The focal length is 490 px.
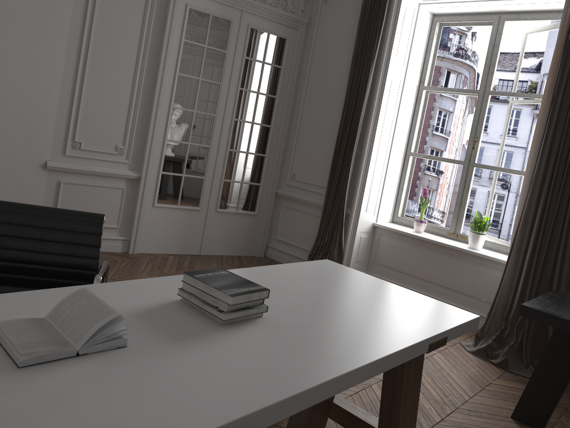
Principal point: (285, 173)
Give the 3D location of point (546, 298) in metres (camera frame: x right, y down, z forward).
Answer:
(1.54, 0.73, 2.89)

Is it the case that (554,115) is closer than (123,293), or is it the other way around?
(123,293)

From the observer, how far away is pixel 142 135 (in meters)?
4.84

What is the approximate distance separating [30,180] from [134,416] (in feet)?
12.6

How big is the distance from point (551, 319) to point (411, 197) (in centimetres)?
570

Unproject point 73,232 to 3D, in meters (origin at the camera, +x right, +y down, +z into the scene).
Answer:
(-0.90, 0.25, 2.10)

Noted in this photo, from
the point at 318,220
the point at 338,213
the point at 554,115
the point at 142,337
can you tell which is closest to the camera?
the point at 142,337

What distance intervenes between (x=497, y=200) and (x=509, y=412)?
16.4 ft

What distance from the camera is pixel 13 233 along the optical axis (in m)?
2.03

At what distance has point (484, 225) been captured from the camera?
15.2ft

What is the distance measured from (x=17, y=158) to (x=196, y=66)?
6.07ft

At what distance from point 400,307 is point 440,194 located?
616cm

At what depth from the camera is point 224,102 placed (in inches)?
205

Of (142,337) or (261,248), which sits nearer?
(142,337)

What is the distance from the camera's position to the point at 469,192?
5091mm

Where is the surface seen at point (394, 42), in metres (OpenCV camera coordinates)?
(1.09, -1.31, 4.92)

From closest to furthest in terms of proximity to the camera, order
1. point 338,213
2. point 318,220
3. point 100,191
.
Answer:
point 100,191 < point 338,213 < point 318,220

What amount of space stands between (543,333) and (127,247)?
12.3ft

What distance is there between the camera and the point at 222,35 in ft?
16.6

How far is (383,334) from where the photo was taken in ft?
5.95

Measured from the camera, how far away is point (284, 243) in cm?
567

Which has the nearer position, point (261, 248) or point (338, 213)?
point (338, 213)

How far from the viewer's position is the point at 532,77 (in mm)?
7339
